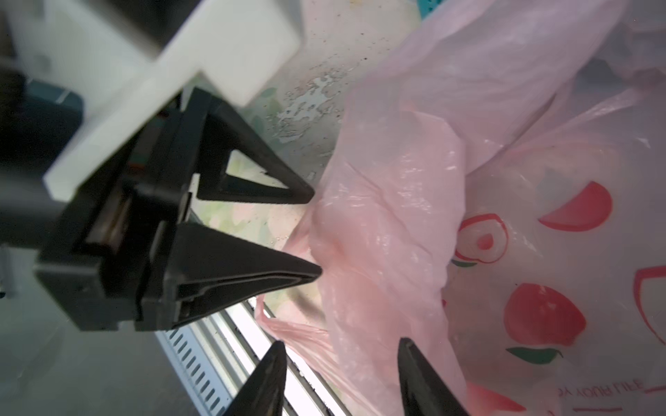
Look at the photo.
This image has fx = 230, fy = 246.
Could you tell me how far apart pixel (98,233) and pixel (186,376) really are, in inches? approximately 11.5 in
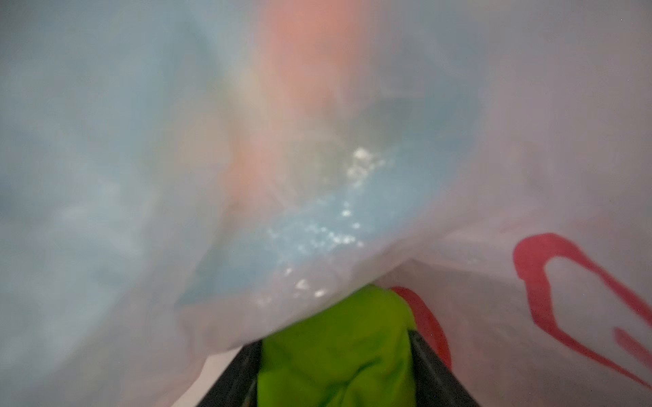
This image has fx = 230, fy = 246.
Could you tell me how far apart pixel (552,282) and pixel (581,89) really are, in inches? approximately 3.8 in
